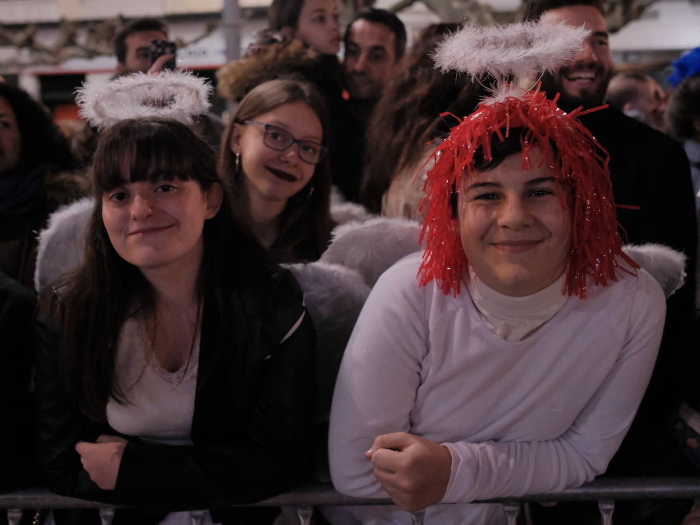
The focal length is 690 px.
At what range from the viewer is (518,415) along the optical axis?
1589 millimetres

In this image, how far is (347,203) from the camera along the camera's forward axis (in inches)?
111

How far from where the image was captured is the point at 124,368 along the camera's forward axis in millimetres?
1733

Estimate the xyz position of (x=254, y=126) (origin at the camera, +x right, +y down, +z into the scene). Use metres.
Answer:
(-0.34, -0.48, 2.42)

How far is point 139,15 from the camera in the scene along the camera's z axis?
394 inches

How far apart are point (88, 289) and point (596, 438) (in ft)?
4.24

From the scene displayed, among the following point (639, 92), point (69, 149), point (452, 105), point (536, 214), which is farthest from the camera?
point (639, 92)

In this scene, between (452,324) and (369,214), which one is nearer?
(452,324)

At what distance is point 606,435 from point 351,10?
4.58 meters

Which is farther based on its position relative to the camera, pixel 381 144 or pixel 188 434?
pixel 381 144

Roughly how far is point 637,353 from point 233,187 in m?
1.46

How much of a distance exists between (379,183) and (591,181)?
1118 mm

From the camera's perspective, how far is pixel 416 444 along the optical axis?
1.49 m

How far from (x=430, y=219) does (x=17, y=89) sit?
2.12m

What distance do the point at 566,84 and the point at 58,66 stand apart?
8164mm

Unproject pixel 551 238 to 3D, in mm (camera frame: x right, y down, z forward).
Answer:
(433, -53, 1486)

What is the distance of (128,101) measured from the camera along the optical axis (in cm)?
187

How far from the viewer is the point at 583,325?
158 centimetres

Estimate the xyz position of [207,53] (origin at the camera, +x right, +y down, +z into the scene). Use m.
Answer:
(-1.95, -2.86, 9.35)

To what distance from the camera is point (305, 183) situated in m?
2.45

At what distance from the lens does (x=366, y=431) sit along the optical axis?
62.1 inches

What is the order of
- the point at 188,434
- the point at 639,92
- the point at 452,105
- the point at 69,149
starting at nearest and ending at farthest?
1. the point at 188,434
2. the point at 452,105
3. the point at 69,149
4. the point at 639,92

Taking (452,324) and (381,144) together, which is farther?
(381,144)
